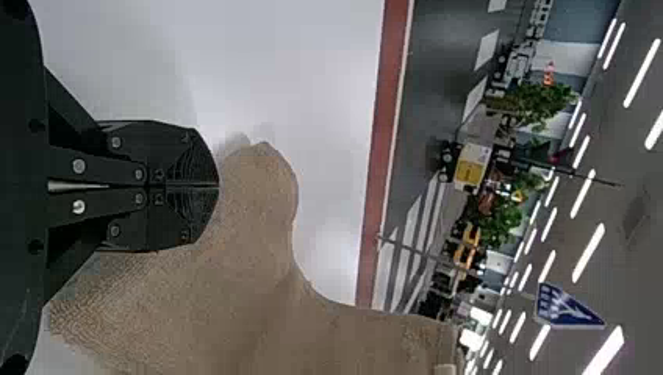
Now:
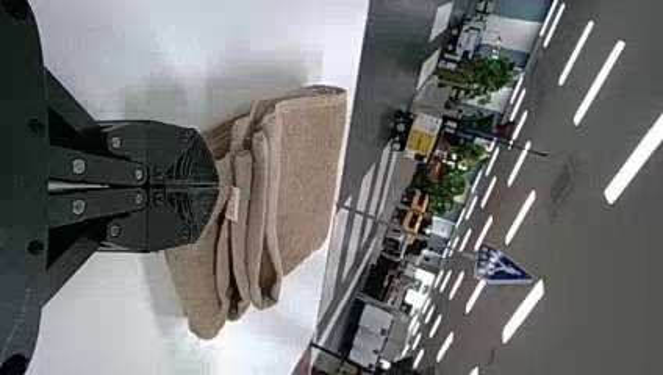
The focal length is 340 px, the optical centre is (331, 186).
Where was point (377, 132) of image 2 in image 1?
[423, 163]
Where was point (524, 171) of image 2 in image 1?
[589, 201]
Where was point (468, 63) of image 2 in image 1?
[517, 90]
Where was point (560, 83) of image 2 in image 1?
[625, 106]
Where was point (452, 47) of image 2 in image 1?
[500, 75]
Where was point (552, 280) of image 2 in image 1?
[635, 326]
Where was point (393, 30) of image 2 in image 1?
[435, 63]
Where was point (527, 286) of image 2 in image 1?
[601, 334]
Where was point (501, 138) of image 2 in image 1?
[560, 166]
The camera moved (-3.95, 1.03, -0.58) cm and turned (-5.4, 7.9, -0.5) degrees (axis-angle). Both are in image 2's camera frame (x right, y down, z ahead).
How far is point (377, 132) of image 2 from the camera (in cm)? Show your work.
Same point in image 1: (423, 163)
Lens distortion: small
Corrected for the turn = (423, 163) rotated by (5.4, -7.9, 0.5) degrees = (375, 132)
Shift in x = 375 - 377 = -2 px, too small to triangulate
Depth by eye ≈ 475.3 cm
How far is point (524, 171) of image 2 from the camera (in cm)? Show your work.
Same point in image 1: (589, 201)
Lens distortion: small
Corrected for the turn = (589, 201) rotated by (5.4, -7.9, 0.5) degrees = (522, 171)
Shift in x = 522 - 524 = -2 px, too small to triangulate
Depth by eye ≈ 788.9 cm
